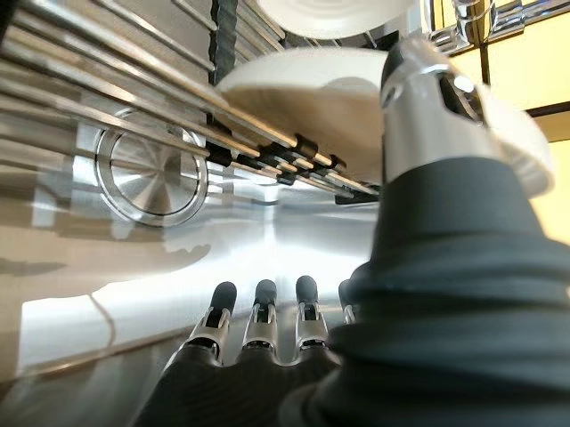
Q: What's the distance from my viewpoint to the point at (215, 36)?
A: 20.1 centimeters
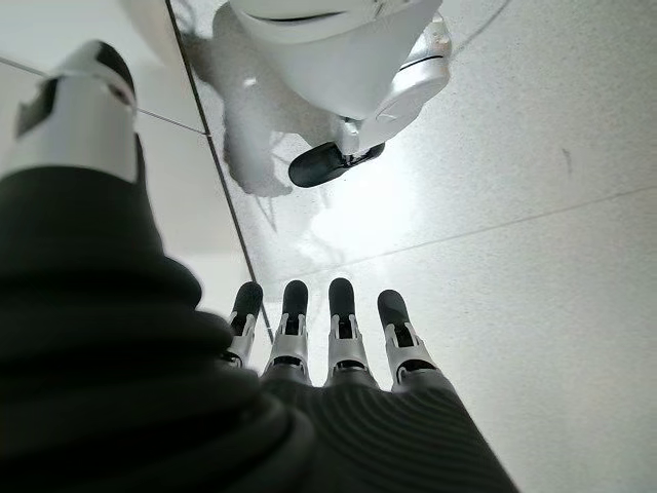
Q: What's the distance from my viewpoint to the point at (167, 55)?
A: 44.9 centimeters
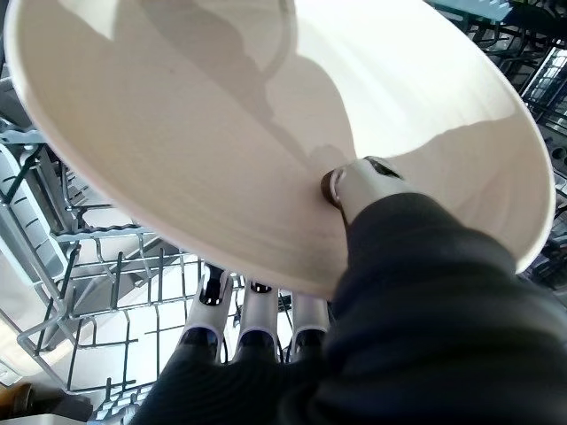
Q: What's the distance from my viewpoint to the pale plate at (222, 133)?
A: 13.0 centimeters
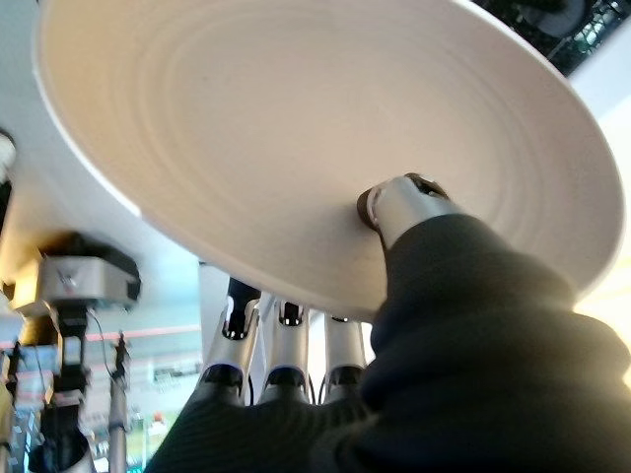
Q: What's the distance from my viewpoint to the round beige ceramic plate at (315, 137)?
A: 14.2 centimeters
